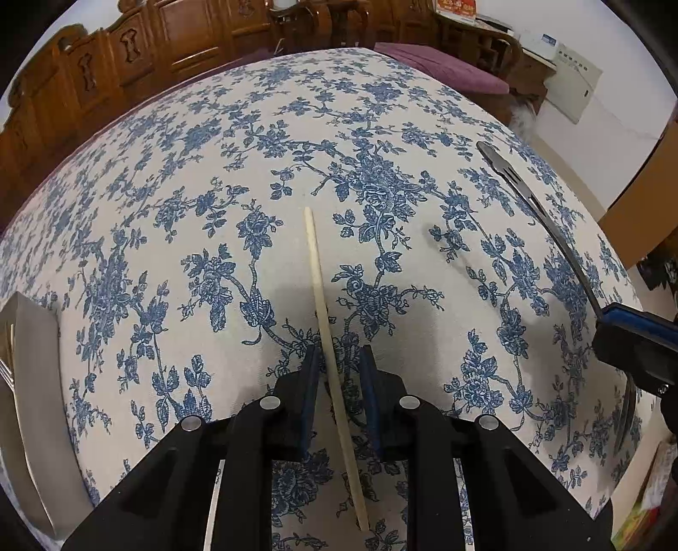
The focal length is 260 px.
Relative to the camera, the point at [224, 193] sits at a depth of 18 cm.
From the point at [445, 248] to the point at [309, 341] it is 10 cm.
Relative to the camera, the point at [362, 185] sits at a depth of 18 cm.
